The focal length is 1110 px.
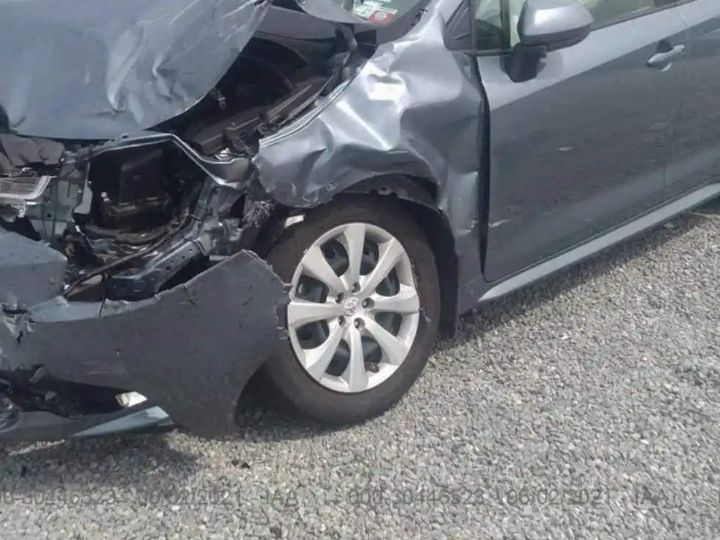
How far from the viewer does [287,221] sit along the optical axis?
3188 mm

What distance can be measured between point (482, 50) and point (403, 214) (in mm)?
651

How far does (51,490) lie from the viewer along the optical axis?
3.15 m

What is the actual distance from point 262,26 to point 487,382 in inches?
57.5

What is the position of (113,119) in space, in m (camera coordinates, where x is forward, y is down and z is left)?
(3.02, -0.41, 0.68)

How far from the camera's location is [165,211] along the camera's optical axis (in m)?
3.22

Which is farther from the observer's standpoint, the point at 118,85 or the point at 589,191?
the point at 589,191

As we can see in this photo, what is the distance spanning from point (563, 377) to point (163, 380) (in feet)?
5.23

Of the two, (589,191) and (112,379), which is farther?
(589,191)

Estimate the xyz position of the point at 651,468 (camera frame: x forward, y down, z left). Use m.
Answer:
(3.42, 0.60, -0.88)

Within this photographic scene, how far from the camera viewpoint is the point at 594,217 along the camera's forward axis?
14.0 feet

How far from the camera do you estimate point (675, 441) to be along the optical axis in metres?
3.58

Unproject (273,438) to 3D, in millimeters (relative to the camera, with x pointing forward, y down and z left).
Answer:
(3465, 523, 270)

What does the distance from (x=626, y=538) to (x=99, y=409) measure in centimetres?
149

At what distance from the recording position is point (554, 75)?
385cm

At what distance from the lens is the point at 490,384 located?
3.86 m

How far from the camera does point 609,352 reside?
4138 millimetres

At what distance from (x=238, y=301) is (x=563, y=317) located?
1.85m

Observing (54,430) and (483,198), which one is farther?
(483,198)

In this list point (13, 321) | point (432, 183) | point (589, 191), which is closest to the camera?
point (13, 321)

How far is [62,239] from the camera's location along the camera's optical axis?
9.95 ft

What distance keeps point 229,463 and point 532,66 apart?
166 centimetres

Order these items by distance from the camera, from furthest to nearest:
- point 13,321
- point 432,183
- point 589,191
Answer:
point 589,191 > point 432,183 > point 13,321
